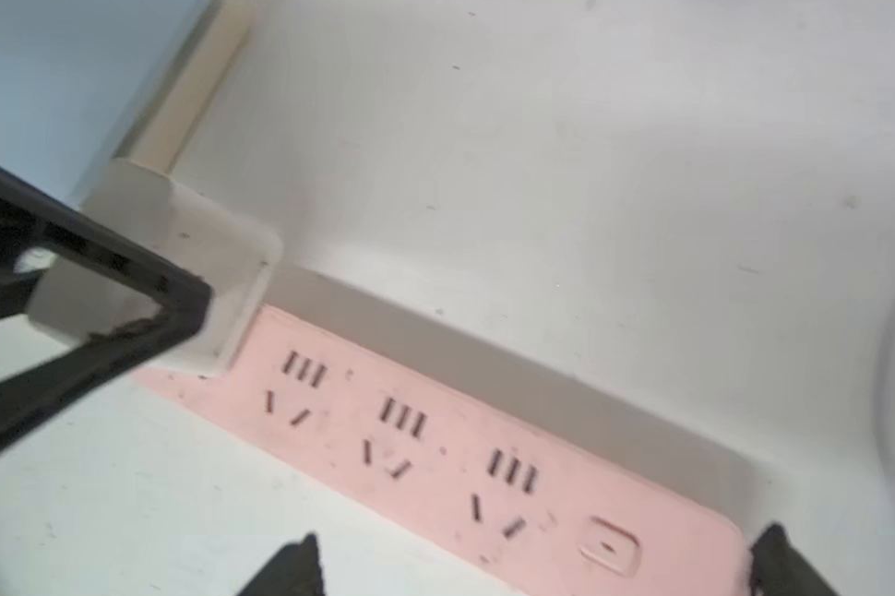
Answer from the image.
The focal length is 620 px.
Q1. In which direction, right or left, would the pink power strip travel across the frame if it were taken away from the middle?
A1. right

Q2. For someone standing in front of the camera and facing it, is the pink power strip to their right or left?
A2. left

